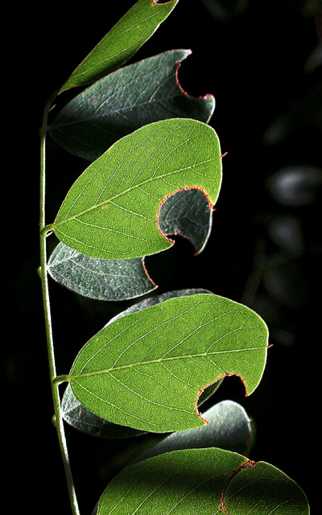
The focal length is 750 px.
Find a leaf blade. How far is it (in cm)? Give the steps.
Position in the image: (202, 487)
Opposite edges: (107, 487), (300, 488)
Size in the image = sqrt((300 - 107)^2 + (488 - 487)^2) = 193 px
Physical size ≈ 3.8 cm
Depth = focal length * physical size / size in the image = 750 * 3.8 / 193 = 14.8 cm
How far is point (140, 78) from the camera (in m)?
0.17
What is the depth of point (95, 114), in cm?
17.6
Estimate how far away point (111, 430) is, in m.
0.17
